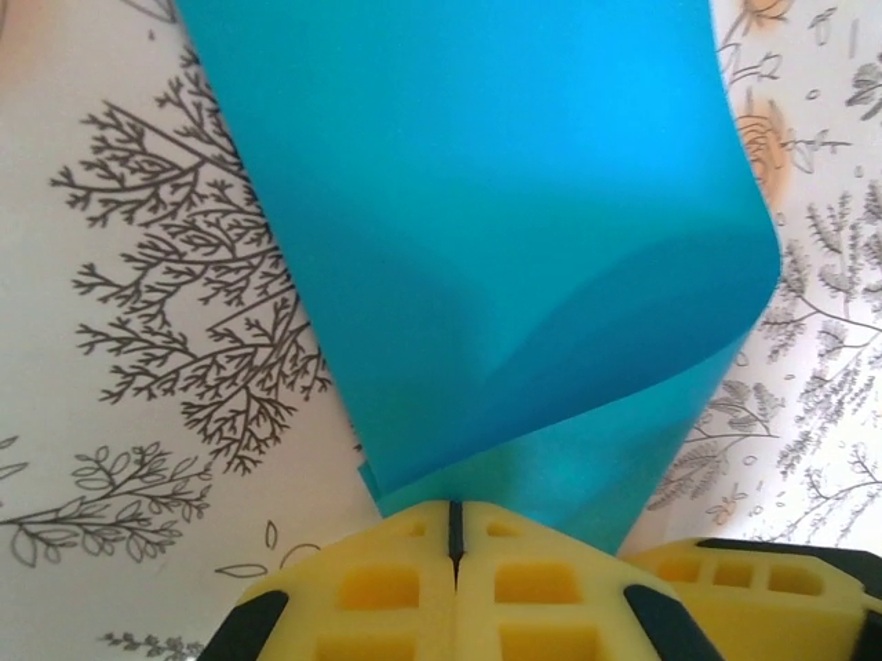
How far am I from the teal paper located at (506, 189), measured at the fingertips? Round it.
about 6 centimeters
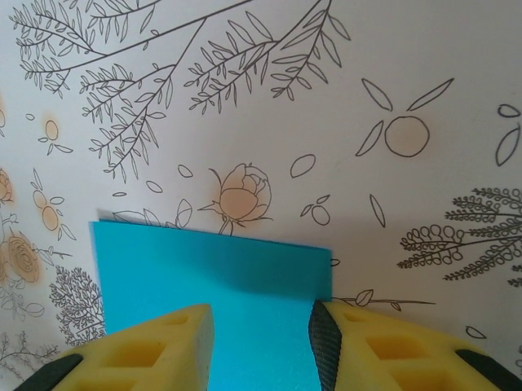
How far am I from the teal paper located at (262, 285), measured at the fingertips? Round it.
about 1 centimeter
